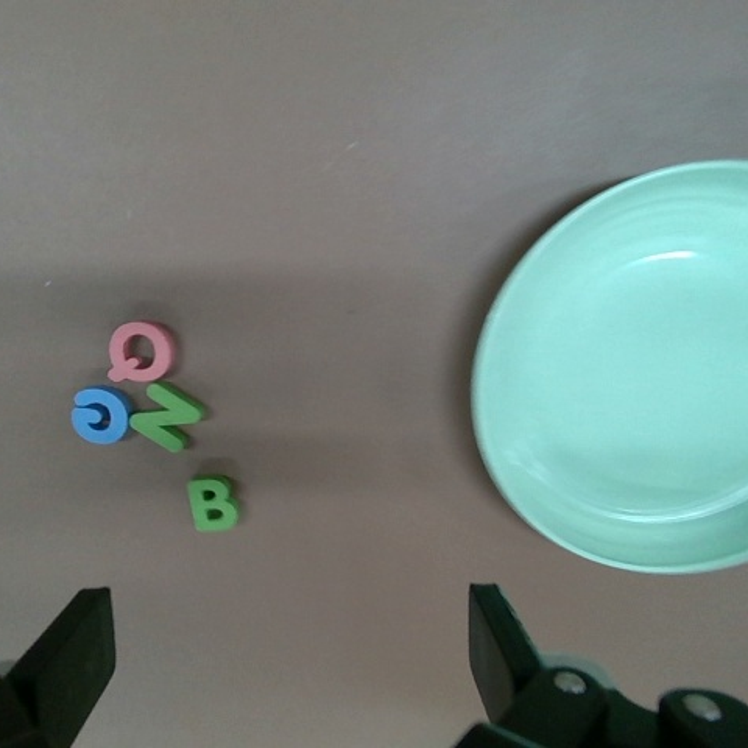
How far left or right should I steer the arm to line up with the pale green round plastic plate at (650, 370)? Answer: That's 6.8 inches right.
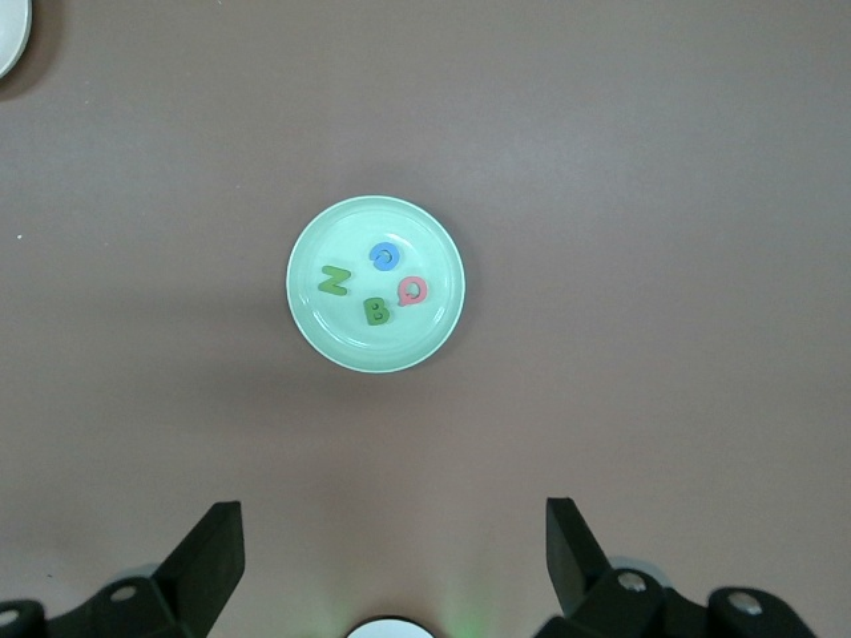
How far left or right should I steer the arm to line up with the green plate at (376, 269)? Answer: That's 1.7 inches left.
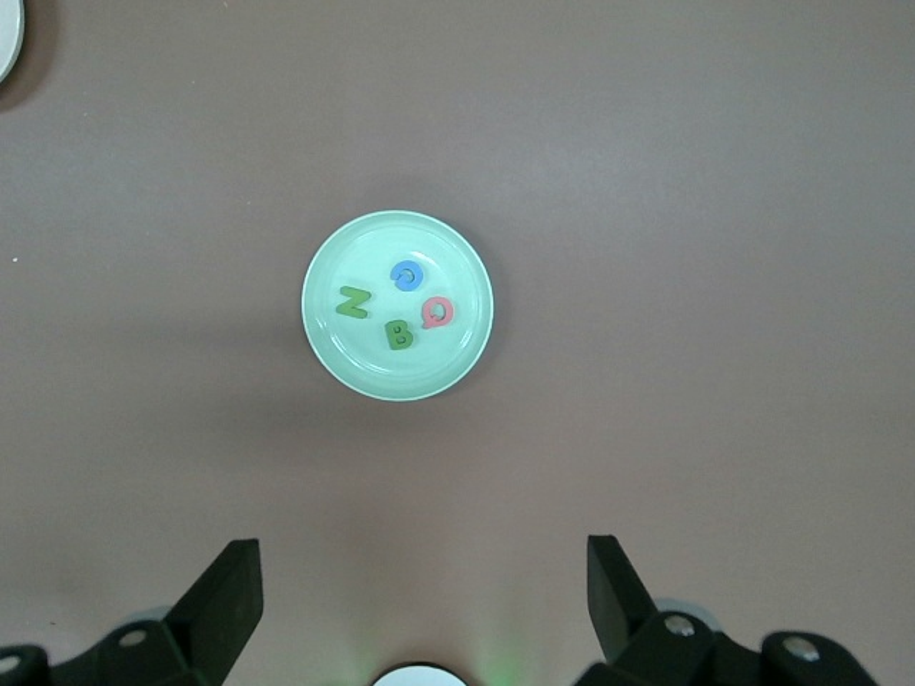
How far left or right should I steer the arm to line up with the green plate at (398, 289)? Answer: That's 2.0 inches left.
